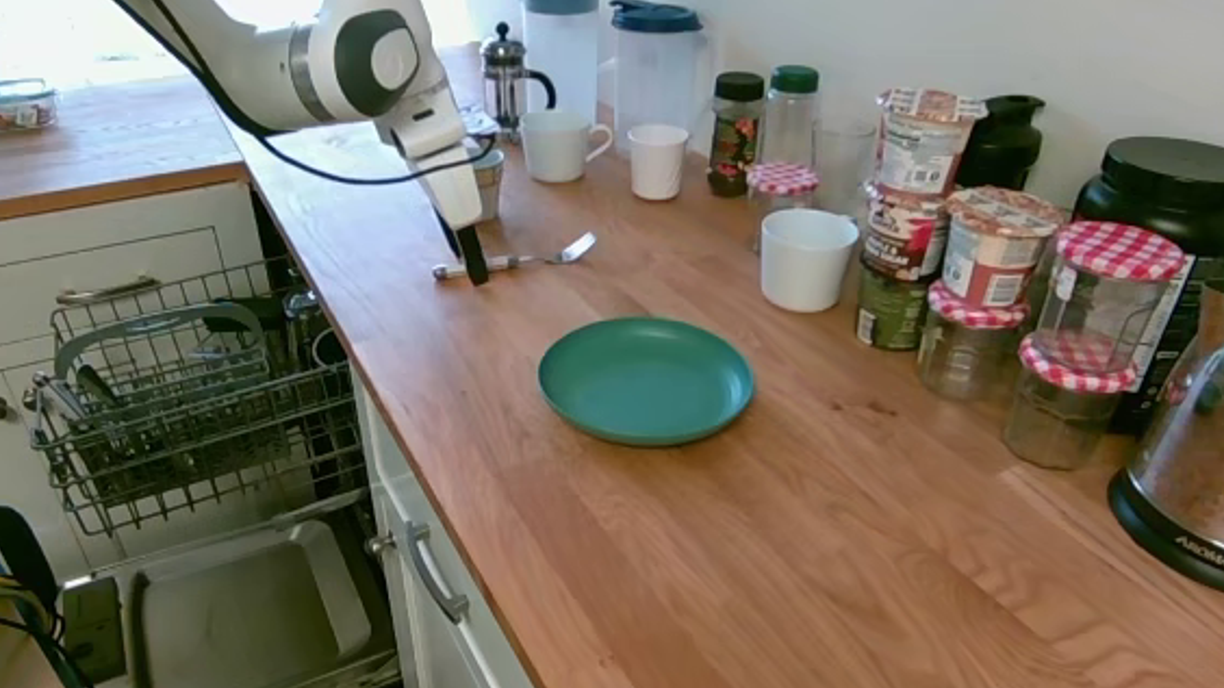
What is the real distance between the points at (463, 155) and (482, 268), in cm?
14.8
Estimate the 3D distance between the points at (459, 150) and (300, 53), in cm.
16.7
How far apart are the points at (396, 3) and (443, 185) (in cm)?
16.7
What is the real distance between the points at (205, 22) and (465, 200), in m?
0.267
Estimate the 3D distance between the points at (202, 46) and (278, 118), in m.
0.082
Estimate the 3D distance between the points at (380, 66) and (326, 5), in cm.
7.1
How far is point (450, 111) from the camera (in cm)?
81.5
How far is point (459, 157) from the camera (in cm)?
81.2
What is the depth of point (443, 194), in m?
0.816
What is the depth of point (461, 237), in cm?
88.7
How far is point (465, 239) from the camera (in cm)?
89.1
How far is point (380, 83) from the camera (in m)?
0.728
